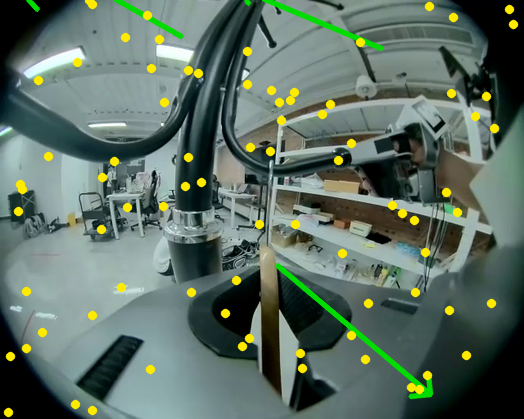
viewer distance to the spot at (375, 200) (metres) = 0.8
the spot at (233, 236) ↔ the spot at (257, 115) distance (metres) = 3.0
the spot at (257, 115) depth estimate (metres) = 2.8
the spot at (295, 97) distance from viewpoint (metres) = 2.0
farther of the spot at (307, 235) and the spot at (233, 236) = spot at (233, 236)
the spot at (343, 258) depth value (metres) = 1.4
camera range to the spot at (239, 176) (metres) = 3.7
